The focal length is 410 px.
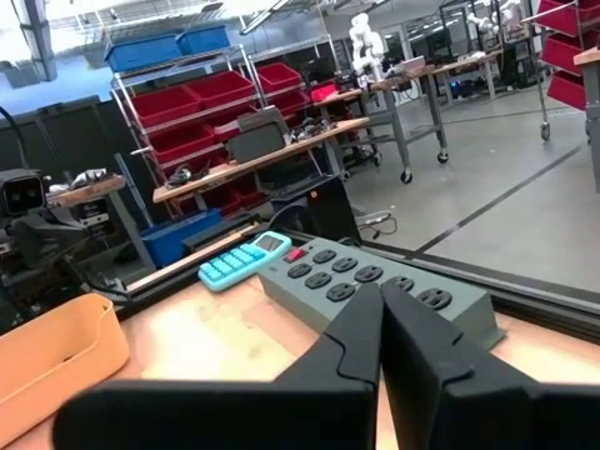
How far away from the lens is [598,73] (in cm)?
229.3

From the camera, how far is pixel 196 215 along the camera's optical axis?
2877mm

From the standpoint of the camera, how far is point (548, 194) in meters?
2.506

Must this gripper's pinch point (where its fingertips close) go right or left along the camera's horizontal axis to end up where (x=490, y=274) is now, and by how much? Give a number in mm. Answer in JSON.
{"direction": "right", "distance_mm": 908}

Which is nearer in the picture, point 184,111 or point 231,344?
point 231,344

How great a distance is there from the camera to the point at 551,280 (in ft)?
5.510

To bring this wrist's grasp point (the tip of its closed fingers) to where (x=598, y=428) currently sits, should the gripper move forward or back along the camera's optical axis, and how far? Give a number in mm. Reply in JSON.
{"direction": "back", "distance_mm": 74}

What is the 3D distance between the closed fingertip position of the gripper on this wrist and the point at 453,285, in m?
0.284

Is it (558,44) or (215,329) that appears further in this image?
(558,44)

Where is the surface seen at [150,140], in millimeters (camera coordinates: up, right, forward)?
(677, -1186, 3389)

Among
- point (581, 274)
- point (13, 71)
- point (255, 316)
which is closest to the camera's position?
point (255, 316)

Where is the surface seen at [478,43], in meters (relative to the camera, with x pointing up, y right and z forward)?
(2.610, 2.553, 5.580)

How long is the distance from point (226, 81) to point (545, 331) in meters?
3.750

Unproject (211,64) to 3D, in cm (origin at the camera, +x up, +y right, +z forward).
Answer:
(145.6, -78.8, 377.6)

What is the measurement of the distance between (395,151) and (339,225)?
2.656 m

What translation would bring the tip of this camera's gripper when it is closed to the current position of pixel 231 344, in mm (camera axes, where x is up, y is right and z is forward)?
(-124, -102, 389)

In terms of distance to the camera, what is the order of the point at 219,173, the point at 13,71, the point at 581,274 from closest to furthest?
1. the point at 581,274
2. the point at 219,173
3. the point at 13,71

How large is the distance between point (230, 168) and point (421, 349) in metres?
3.069

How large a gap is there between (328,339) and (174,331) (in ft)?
1.823

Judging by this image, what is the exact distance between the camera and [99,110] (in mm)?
3623

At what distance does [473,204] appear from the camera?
9.119 ft

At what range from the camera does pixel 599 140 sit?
2.288 meters

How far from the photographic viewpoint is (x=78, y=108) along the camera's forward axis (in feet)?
11.723

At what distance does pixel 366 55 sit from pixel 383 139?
2.894 ft

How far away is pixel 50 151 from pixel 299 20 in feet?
10.637

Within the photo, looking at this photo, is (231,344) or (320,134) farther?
(320,134)

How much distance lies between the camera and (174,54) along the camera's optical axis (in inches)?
135.58
